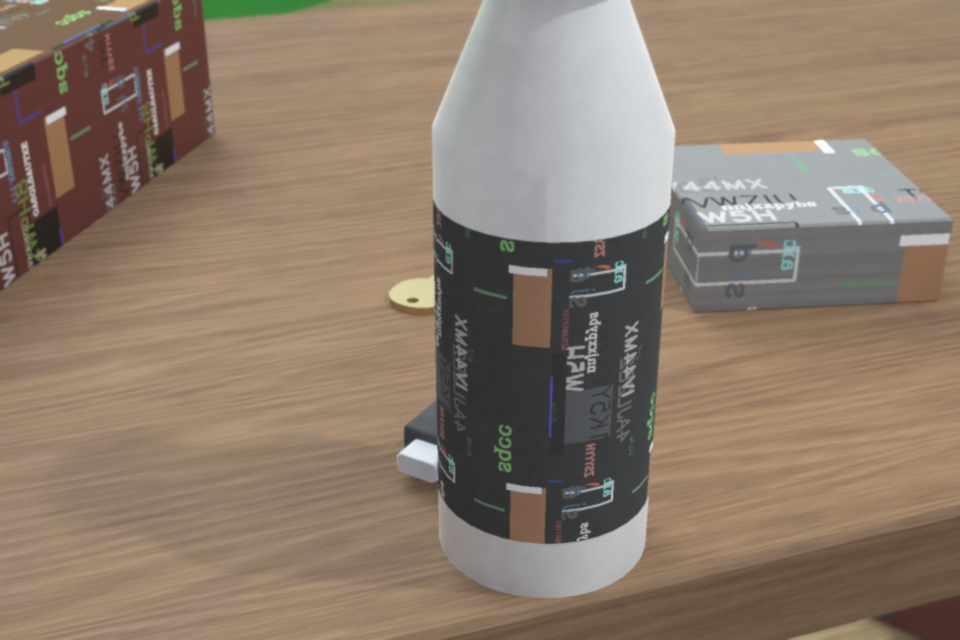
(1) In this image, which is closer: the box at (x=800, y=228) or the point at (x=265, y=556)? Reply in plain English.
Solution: For the box at (x=800, y=228) versus the point at (x=265, y=556), closer to the camera is the point at (x=265, y=556).
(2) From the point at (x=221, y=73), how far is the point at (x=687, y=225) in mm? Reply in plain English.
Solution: Taking depth into account, the point at (x=221, y=73) and the point at (x=687, y=225) are 314 mm apart.
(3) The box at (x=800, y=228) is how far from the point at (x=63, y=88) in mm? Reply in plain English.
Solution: The Euclidean distance from the point at (x=63, y=88) to the box at (x=800, y=228) measures 251 mm.
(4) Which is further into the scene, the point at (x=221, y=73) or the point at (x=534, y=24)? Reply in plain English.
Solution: Of the point at (x=221, y=73) and the point at (x=534, y=24), the camera is farther from the point at (x=221, y=73).
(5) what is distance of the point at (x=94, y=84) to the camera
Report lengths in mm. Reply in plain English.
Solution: The distance from the camera to the point at (x=94, y=84) comes out to 463 mm.
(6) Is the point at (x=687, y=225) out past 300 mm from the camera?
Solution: yep
